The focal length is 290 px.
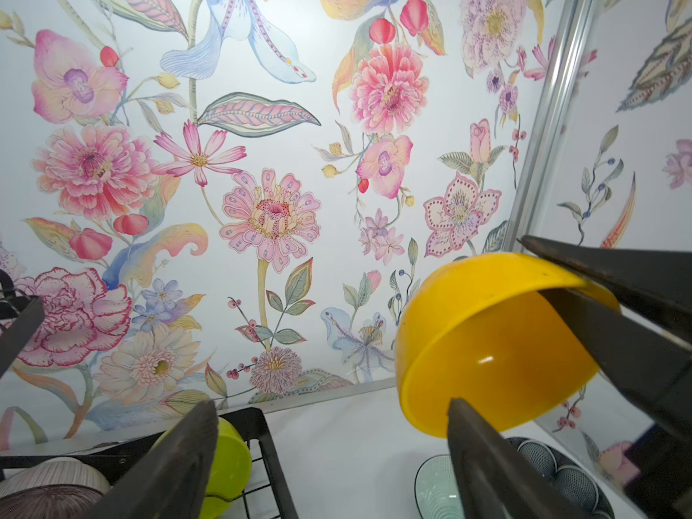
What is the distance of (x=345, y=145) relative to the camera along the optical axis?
1.468 feet

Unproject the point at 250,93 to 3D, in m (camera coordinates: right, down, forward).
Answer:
(-0.127, -0.207, 0.377)

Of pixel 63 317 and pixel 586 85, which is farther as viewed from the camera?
pixel 586 85

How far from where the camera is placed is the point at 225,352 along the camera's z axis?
0.47 meters

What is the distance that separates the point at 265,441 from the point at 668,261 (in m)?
0.40

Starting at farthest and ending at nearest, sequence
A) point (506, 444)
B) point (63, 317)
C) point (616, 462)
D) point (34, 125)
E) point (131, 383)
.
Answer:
1. point (616, 462)
2. point (131, 383)
3. point (63, 317)
4. point (34, 125)
5. point (506, 444)

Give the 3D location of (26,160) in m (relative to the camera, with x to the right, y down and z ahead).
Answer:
(-0.363, -0.105, 0.310)

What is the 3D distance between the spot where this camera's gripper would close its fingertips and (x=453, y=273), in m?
0.08

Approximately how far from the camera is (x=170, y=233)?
1.284 feet

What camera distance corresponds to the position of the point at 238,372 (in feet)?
1.61

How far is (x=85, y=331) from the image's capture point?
384mm

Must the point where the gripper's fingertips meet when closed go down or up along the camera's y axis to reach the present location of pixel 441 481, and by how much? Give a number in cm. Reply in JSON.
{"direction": "down", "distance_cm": 19.7}

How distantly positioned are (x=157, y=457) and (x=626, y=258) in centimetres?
15.9

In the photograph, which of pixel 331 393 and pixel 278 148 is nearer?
pixel 278 148

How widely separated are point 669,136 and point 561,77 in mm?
184

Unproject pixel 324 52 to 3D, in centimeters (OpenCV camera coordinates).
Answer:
(-3.1, -26.8, 39.5)

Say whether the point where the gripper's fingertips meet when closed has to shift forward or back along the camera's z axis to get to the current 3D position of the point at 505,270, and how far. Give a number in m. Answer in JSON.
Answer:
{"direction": "forward", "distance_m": 0.036}

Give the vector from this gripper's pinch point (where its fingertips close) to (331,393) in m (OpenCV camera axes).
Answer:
(-0.024, 0.180, 0.442)

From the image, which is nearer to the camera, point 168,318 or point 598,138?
point 168,318

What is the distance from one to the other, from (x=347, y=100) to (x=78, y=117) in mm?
335

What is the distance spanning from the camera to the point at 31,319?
0.704 feet

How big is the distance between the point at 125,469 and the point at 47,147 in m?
0.35

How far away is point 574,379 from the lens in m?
0.16

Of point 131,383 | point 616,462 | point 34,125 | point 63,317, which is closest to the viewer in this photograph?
point 34,125

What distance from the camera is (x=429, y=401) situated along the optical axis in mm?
165

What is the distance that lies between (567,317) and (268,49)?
0.42 metres

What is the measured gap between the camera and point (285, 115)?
0.40 m
